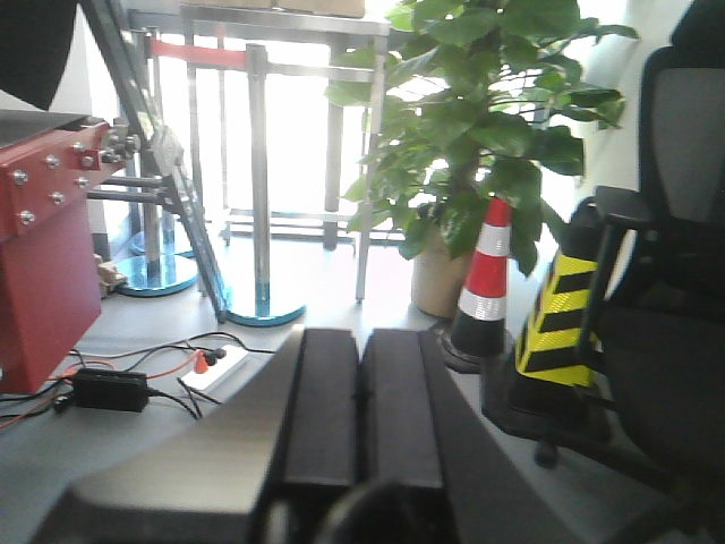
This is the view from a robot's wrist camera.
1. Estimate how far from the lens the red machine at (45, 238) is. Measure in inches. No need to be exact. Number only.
32
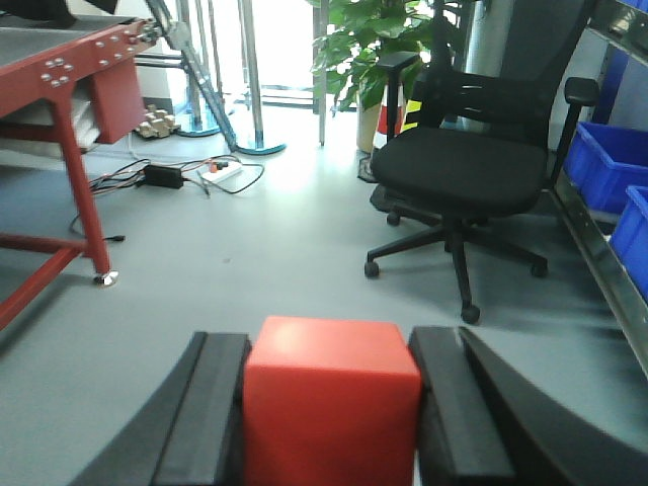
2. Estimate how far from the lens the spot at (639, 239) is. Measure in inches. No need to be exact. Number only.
47
